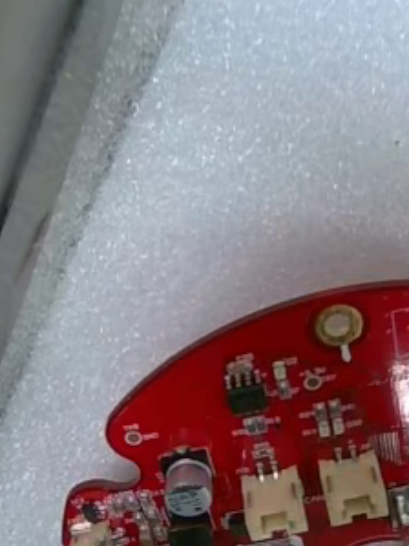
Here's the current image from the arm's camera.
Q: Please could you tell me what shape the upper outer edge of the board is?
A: Curved, like an arc
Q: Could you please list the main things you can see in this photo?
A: A red circuit board with small electronic parts and cream-coloured connectors, white foam-like material, and a greyish edge at the left.
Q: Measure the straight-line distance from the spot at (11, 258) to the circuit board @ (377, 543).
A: roughly 2.7in
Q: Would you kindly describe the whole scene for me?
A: A red circuit board fitted with small electronic components lies at the bottom of the view, partly cut off by the frame. Around it is a white, sparkly, foam-like surface that fills most of the picture. A greyish, blurry strip runs along the upper left side.
